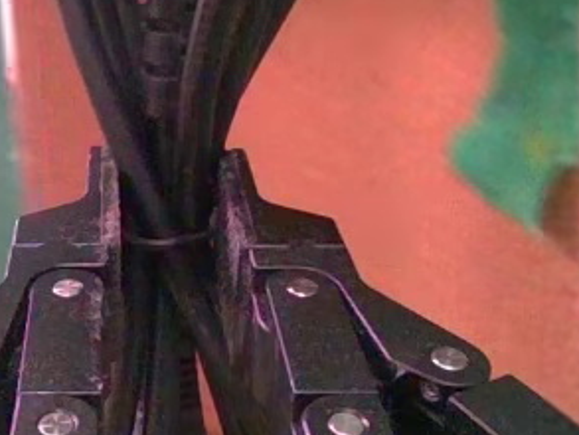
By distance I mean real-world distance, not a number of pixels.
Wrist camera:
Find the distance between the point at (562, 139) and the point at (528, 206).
Around 0.019 m

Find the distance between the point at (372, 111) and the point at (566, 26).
Around 0.054 m

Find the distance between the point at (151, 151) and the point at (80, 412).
Around 0.063 m

